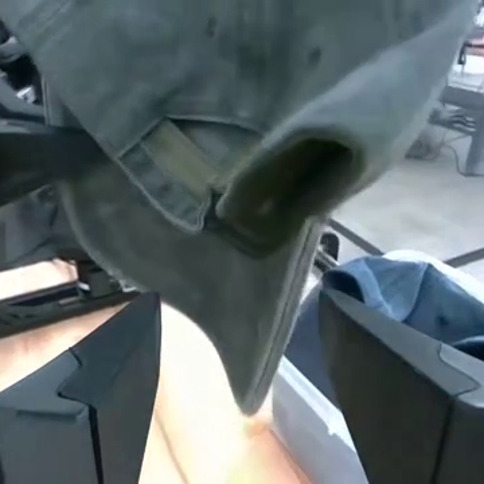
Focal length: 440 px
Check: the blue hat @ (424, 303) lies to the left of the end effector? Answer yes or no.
no
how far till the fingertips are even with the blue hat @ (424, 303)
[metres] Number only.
0.328
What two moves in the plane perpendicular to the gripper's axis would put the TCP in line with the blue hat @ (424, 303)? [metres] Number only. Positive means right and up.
0.226, -0.174
